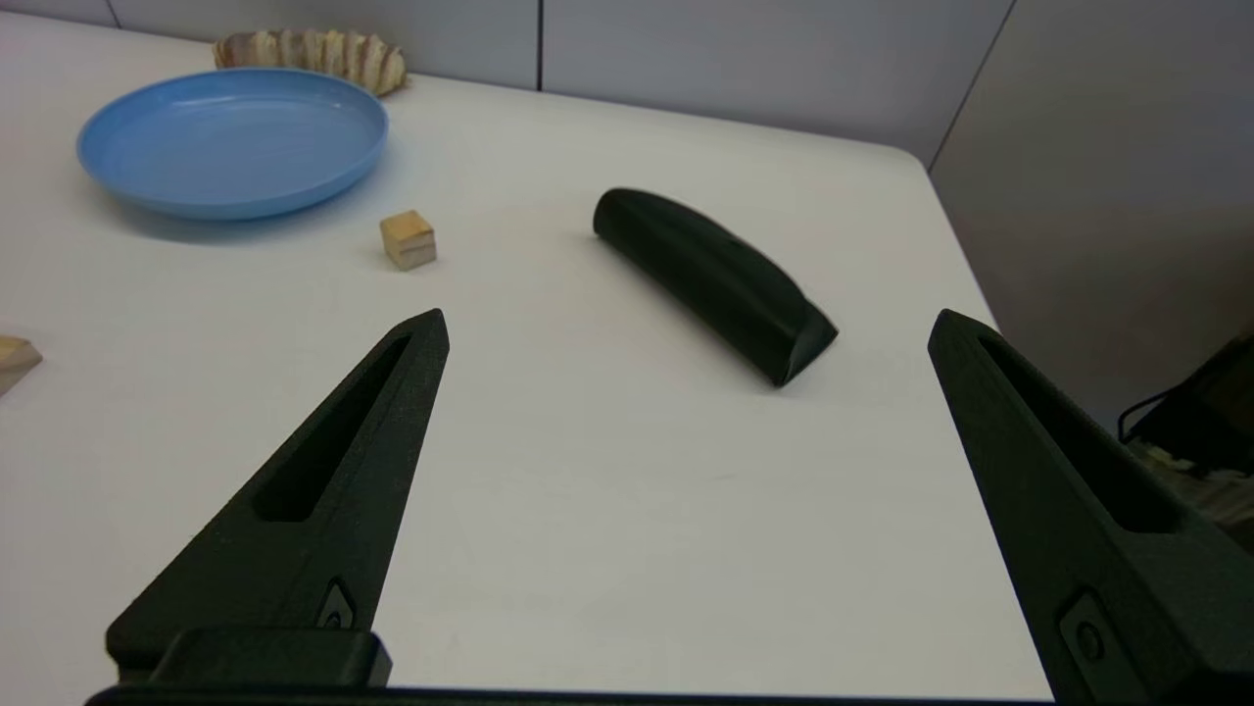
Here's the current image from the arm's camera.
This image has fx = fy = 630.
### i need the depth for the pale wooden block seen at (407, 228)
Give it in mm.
410mm

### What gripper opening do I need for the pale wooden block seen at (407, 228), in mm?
32mm

